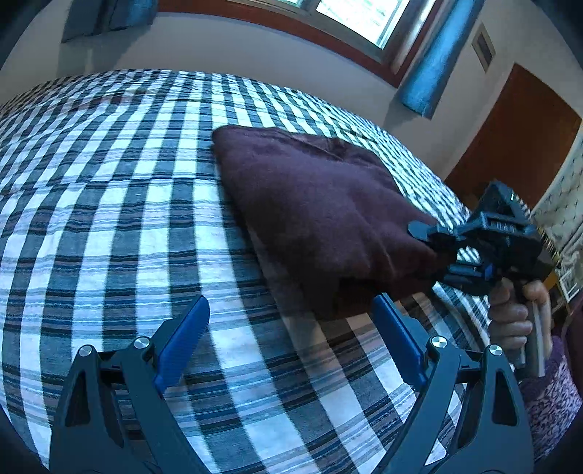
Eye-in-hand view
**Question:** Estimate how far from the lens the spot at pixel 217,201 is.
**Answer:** Around 18.8 cm.

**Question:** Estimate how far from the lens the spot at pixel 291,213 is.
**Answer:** Around 14.4 cm.

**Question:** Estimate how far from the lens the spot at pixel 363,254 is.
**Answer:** Around 13.2 cm.

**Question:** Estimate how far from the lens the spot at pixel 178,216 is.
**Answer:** Around 16.1 cm.

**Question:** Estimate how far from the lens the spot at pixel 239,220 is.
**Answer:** Around 18.4 cm.

